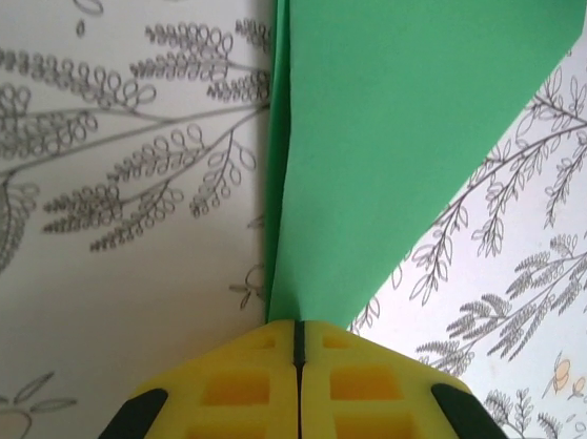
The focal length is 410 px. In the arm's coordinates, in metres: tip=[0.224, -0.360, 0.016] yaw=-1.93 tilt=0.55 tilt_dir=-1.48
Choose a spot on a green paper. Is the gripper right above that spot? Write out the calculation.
Green paper: at (424, 41)
Going straight down, the gripper lands at: (292, 335)
Error right in the picture ≈ 0.034 m
Error up in the picture ≈ 0.067 m
Picture right, in the arm's axes = (cos(yaw), sin(yaw)) = (cos(-1.93), sin(-1.93)) = (-0.352, -0.936)
Picture up, in the arm's axes = (-sin(yaw), cos(yaw)) = (0.936, -0.352)
Move = error right × picture right + error up × picture up = 0.034 × (-0.352, -0.936) + 0.067 × (0.936, -0.352) = (0.051, -0.055) m
Target = tip + move = (0.224, -0.360) + (0.051, -0.055) = (0.275, -0.415) m
Distance to move = √(0.051² + (-0.055)²) = 0.075 m
Lined up (within 0.02 m)? 0.075 ≥ 0.02, so no
